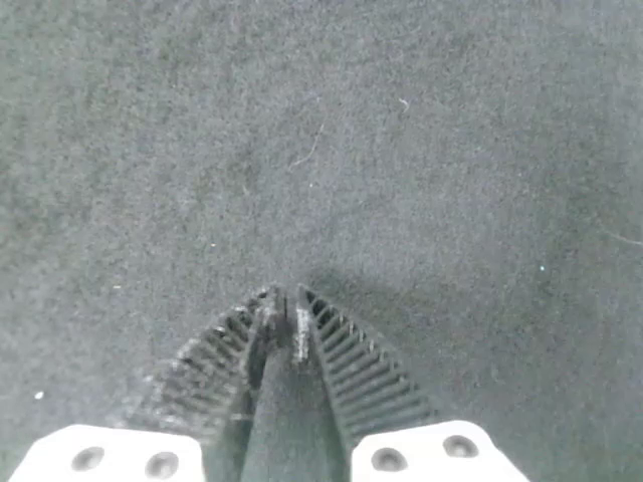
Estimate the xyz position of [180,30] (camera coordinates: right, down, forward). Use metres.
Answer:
(-0.041, -0.061, 0.138)

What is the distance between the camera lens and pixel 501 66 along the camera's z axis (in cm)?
14.9

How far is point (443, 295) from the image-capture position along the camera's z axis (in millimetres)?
144

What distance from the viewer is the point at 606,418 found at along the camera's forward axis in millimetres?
148

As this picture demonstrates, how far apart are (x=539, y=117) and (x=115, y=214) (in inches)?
5.34

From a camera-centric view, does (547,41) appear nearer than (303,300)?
No

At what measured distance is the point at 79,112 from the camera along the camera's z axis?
0.436 feet

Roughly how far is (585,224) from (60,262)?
161mm

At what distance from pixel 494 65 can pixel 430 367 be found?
0.323ft

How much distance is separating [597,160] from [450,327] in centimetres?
7.4

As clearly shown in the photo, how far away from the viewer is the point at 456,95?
146mm

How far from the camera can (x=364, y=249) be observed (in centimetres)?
14.1

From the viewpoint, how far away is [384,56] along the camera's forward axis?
0.144m

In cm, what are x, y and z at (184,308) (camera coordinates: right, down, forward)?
(-3.8, 2.2, 13.3)

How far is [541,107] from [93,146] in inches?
5.50

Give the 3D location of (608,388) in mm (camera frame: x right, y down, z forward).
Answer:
(95, 50, 149)

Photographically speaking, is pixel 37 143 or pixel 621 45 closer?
pixel 37 143

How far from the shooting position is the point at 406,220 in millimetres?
143

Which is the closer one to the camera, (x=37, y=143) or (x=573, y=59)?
(x=37, y=143)

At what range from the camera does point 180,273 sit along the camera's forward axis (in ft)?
0.437

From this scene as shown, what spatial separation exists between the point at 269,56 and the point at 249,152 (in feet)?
0.100
